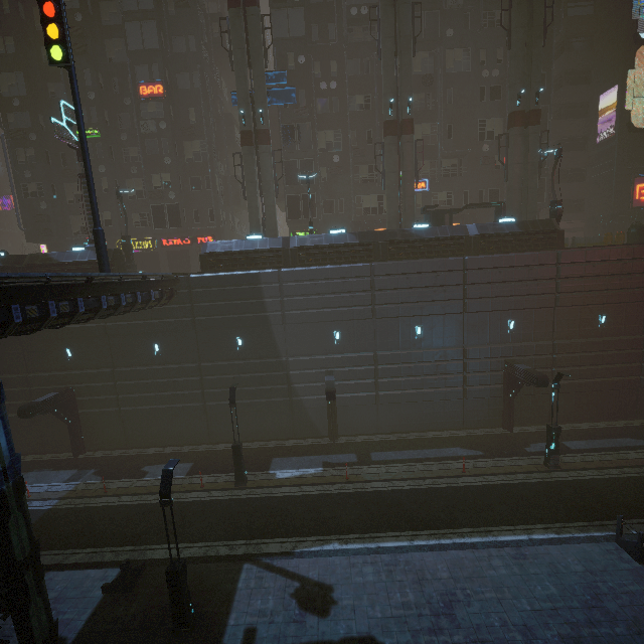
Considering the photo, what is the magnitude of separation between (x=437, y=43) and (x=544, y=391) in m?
30.9

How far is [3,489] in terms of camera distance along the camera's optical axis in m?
9.30

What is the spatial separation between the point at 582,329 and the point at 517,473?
1104 cm

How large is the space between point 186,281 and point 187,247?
12587 millimetres

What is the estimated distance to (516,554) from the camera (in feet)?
41.9

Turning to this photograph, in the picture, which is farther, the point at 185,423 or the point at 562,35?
the point at 562,35

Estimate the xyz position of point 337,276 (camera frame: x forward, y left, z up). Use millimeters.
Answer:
(20969, -1016, 2981)

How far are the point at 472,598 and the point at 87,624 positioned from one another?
13.5m

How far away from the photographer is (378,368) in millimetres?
21906

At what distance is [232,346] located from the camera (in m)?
21.9

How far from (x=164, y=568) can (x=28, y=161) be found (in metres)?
35.9

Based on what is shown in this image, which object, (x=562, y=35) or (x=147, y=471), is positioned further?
(x=562, y=35)

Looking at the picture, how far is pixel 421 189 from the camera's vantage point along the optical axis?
30.7m

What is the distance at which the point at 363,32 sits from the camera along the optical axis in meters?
28.8

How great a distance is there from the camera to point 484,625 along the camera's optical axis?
10383mm

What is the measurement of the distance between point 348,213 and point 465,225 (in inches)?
490

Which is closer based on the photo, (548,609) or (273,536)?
(548,609)

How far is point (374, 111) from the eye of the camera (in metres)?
29.8

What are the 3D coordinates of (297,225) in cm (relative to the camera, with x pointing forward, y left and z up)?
(3128, 239, 934)

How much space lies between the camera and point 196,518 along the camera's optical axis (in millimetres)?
15859

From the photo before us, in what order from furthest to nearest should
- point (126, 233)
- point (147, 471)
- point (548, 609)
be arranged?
point (126, 233) → point (147, 471) → point (548, 609)

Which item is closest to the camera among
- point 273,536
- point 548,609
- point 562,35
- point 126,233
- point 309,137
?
point 548,609

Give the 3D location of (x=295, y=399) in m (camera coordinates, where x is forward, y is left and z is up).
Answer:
(22.28, 1.85, -5.40)
